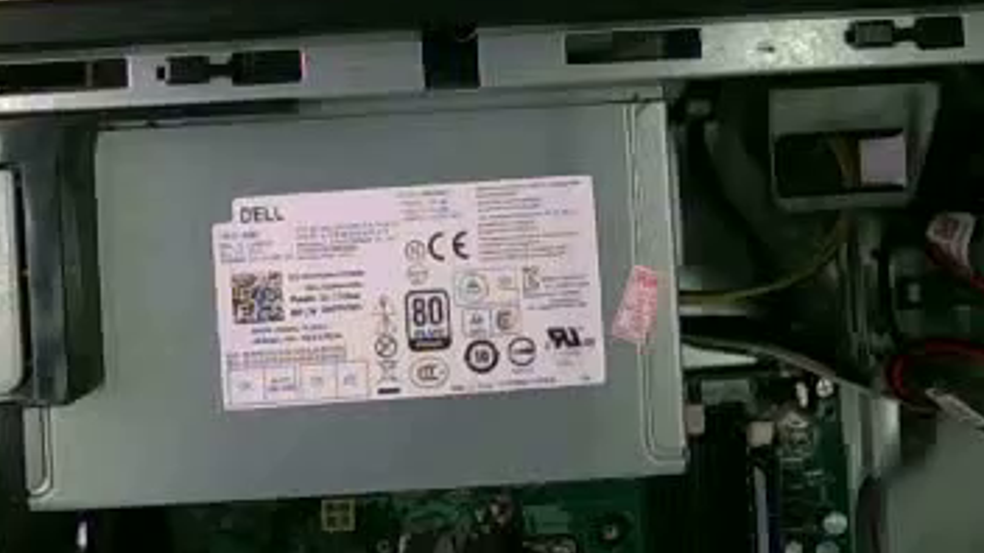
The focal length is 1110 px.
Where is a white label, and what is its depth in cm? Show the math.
Location: (440, 286)
Endpoints: (219, 306), (598, 280)
Apparent size = sqrt((598 - 219)^2 + (306 - 280)^2) = 380 px
Real size ≈ 7.6 cm
Distance = focal length * real size / apparent size = 1110 * 7.6 / 380 = 22.2 cm
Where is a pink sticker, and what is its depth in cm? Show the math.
Location: (641, 300)
Endpoints: (627, 341), (651, 270)
Apparent size = sqrt((651 - 627)^2 + (341 - 270)^2) = 75 px
Real size ≈ 1.5 cm
Distance = focal length * real size / apparent size = 1110 * 1.5 / 75 = 22.2 cm
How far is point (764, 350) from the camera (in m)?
0.362
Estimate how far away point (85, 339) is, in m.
0.216
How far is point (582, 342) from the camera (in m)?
0.223
